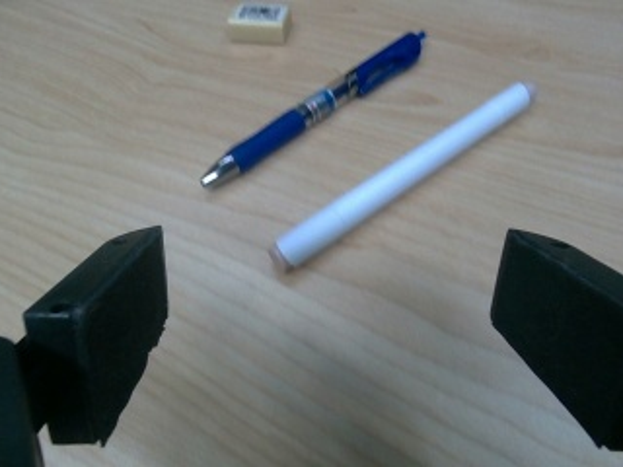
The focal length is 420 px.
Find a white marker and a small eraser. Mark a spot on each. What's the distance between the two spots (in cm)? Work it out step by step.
White marker: pixel (368, 197), depth ~ 16.2 cm
Small eraser: pixel (257, 20), depth ~ 23.3 cm
Offset in the image plane ~ 11.4 cm
Depth offset = 23.3 - 16.2 = 7.1 cm
Distance = sqrt(offset in the image plane**2 + depth offset**2) = sqrt(11.4**2 + 7.1**2) = 13.4 cm
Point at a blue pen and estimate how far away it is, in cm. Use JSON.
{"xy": [392, 61], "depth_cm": 21.3}
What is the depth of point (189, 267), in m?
0.160
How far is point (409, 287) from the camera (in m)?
0.151
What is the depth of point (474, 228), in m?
0.164
